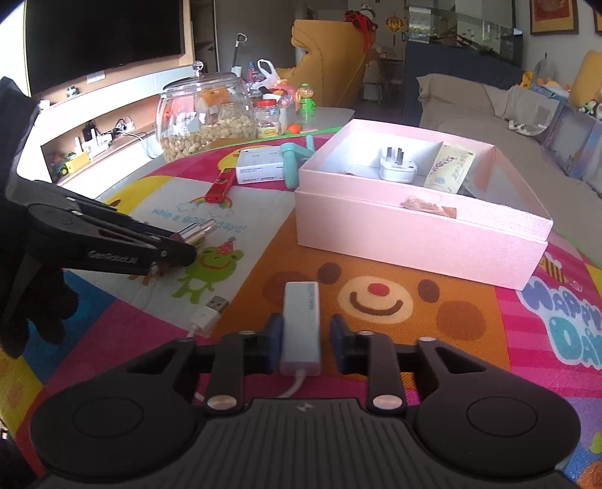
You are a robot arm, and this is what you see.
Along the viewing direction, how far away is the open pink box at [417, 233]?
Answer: Around 190 mm.
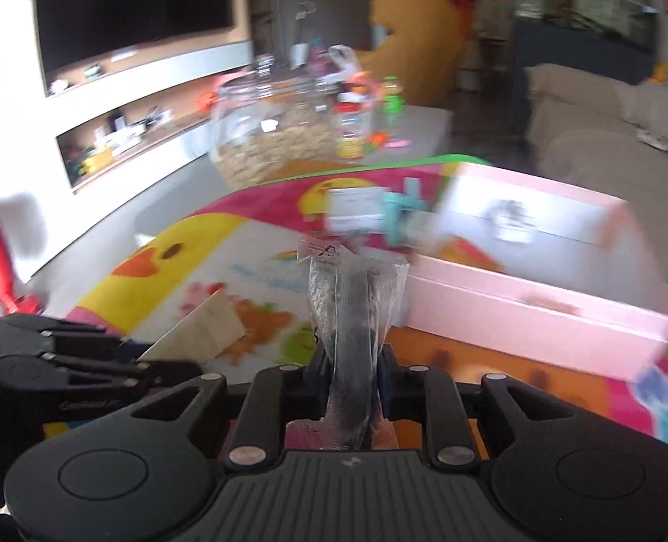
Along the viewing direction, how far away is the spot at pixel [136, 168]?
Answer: Around 1812 mm.
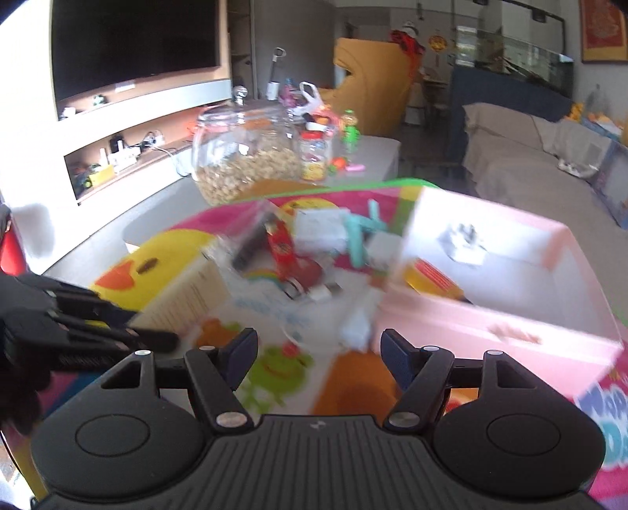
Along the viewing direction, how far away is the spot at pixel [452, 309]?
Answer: Around 169 mm.
